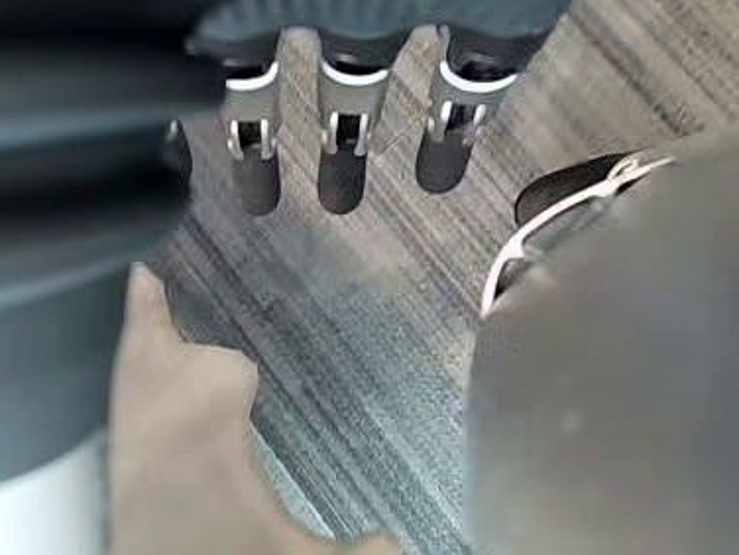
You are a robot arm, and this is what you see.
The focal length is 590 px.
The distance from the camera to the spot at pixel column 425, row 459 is 24.1 inches.
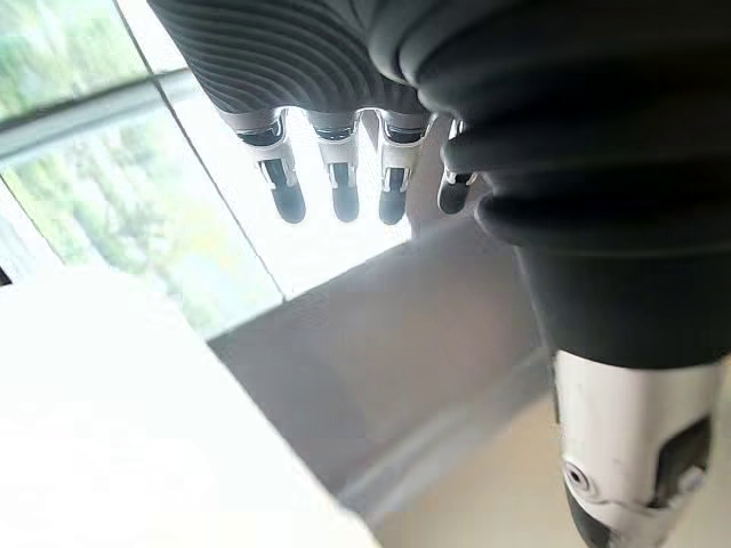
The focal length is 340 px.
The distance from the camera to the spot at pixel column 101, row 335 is 12.1 inches.
